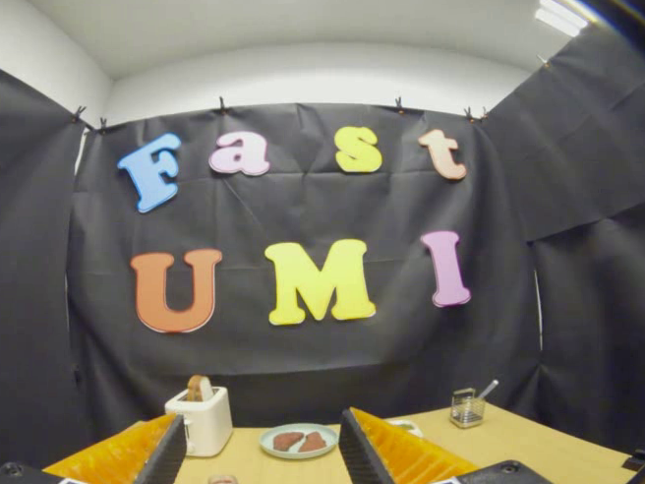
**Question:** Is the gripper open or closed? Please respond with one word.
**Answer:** Open

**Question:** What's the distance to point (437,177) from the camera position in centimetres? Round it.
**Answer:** ~128 cm

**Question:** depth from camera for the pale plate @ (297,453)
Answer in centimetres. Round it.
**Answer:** ~55 cm

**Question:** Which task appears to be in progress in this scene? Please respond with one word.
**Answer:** Cooking

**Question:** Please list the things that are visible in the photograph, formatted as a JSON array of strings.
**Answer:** ["white toaster", "bread", "pale plate", "brown pieces of food", "small wire basket", "utensil handle", "table", "black curtain", "colourful letters", "clips", "ceiling light", "gripper fingers"]

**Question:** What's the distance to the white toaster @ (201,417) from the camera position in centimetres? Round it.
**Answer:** ~59 cm

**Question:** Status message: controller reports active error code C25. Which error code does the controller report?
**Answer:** The controller reports error code C25.

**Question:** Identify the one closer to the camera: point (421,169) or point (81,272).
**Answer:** point (81,272)

